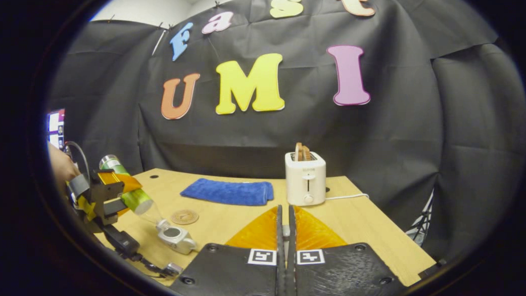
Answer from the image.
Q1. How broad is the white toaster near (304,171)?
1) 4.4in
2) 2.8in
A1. 1) 4.4in

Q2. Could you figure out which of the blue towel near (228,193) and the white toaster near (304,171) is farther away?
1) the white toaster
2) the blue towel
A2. 2) the blue towel

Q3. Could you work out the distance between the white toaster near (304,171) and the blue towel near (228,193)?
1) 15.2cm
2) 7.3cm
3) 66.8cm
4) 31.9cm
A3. 4) 31.9cm

